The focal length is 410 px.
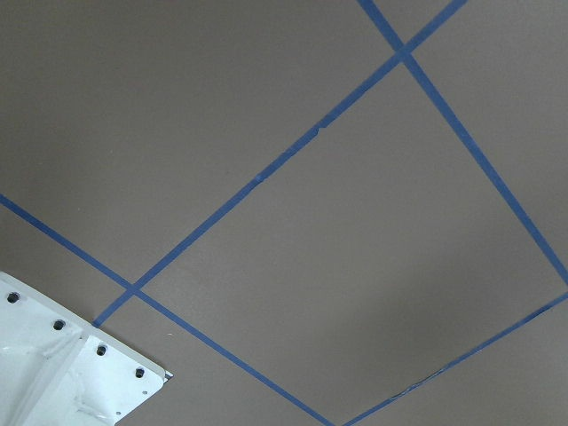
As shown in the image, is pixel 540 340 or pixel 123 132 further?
pixel 540 340

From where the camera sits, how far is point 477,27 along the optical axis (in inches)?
14.65

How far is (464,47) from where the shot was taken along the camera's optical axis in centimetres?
38.0

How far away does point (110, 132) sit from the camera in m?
0.401

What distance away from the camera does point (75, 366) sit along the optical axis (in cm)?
52.6

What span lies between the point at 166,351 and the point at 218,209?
0.223m

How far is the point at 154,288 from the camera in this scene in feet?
1.612

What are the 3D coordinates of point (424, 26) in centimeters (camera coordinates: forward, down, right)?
(37.0, -17.0, 12.6)

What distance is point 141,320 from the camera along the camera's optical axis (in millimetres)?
513

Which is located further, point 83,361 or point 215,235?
point 83,361

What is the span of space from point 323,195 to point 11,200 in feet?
1.073

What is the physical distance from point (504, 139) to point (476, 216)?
90 mm

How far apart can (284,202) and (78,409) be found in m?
0.407

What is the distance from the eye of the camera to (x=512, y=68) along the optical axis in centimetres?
39.1

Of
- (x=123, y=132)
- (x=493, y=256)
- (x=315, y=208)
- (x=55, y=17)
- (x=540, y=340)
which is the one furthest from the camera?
(x=540, y=340)

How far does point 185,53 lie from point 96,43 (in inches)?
3.07

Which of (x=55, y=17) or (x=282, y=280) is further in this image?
(x=282, y=280)

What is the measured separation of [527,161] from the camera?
0.437 meters

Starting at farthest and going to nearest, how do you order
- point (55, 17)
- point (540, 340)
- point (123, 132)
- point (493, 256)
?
1. point (540, 340)
2. point (493, 256)
3. point (123, 132)
4. point (55, 17)

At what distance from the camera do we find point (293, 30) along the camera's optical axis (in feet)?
1.202

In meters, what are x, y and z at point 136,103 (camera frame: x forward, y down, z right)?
(0.389, -0.106, -0.140)

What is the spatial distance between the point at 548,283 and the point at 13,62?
2.082ft

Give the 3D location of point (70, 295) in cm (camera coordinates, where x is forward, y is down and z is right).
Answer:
(49.0, 9.6, -25.4)
